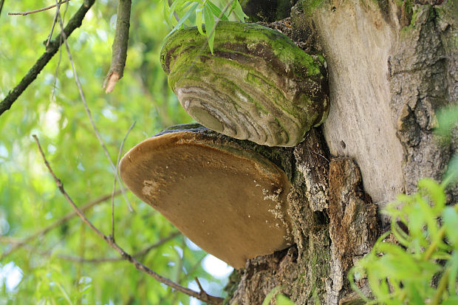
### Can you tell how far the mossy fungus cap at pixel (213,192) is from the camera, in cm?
84.8 cm.

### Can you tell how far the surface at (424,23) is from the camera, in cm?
66.3 cm.

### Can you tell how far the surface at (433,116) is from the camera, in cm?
65.8 cm.

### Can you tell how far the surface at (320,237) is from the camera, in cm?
79.9 cm.

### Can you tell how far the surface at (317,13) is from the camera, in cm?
74.1 cm.

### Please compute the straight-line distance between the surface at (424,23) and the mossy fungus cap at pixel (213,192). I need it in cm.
32.4 cm.

